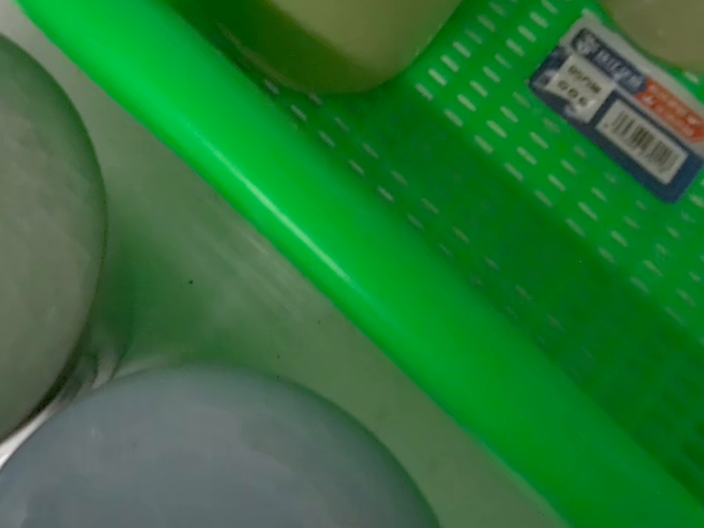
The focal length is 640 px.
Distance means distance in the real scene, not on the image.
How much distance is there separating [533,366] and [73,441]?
67 millimetres

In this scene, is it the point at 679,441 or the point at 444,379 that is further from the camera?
the point at 679,441

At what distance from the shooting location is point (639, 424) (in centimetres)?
21.0

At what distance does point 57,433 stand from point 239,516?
0.029m

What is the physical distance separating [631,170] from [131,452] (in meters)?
0.184

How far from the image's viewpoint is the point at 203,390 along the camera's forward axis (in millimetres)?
96

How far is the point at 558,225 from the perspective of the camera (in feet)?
0.708

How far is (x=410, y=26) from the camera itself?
0.554ft

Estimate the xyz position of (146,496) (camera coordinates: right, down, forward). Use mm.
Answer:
(-29, 31, 88)

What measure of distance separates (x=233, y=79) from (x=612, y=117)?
16.2 centimetres

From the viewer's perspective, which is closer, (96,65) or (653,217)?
(96,65)

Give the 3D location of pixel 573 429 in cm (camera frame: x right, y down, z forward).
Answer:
(2.8, 2.0, 9.9)

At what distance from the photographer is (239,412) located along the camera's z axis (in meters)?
0.096

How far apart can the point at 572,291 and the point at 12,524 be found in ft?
0.559

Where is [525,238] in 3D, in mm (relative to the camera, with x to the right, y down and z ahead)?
(48, -8, 212)

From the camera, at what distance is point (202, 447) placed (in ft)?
0.304

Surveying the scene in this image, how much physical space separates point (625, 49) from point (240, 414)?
0.191m

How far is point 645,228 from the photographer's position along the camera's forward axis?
22.3 cm

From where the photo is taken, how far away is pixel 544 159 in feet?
0.717

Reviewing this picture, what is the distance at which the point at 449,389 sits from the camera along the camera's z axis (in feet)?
0.317

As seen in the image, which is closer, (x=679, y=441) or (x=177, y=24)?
(x=177, y=24)
